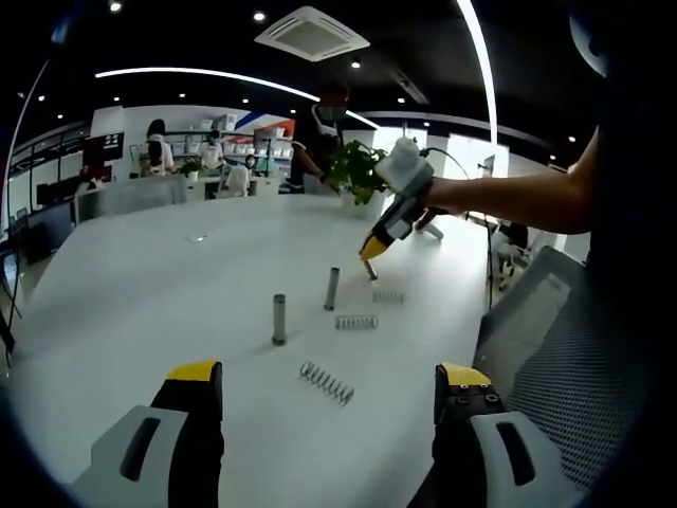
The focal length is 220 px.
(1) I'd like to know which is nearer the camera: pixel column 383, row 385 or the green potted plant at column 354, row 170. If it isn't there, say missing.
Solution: Pixel column 383, row 385
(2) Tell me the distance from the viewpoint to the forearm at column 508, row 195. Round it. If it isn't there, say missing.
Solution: 0.24 metres
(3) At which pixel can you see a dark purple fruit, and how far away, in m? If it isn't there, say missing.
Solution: missing
